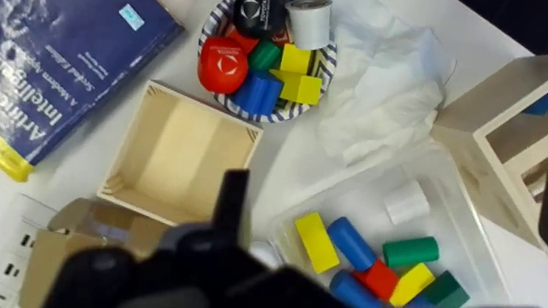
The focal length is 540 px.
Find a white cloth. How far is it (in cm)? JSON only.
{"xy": [386, 94], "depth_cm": 60.0}
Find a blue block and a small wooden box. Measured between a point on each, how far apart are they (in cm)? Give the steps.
Blue block: pixel (346, 238), depth ≈ 61.8 cm
Small wooden box: pixel (189, 142), depth ≈ 62.4 cm
Offset across the image ≈ 21.1 cm
Depth offset = 62.4 − 61.8 = 0.6 cm
Straight-line distance = √(offset across the image² + depth offset²) = √(21.1² + 0.6²) = 21.1 cm
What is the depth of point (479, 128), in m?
0.510
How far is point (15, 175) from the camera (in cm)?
56.0
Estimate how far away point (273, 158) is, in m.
0.633
